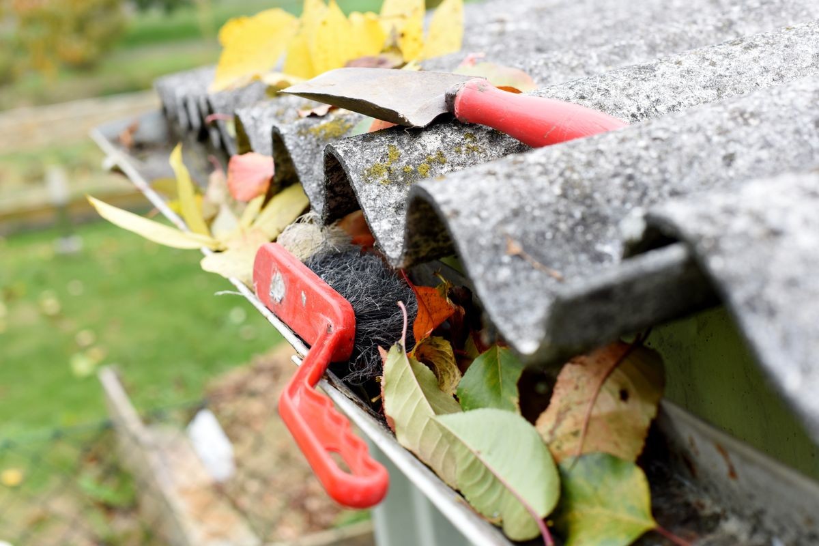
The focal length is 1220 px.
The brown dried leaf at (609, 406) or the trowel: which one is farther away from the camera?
Of the brown dried leaf at (609, 406) and the trowel, the one with the larger depth is the trowel.

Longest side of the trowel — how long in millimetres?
The estimated length of the trowel is 236 mm.

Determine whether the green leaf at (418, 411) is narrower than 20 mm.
nope

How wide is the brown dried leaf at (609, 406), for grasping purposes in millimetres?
The width across the brown dried leaf at (609, 406) works out to 63 mm.

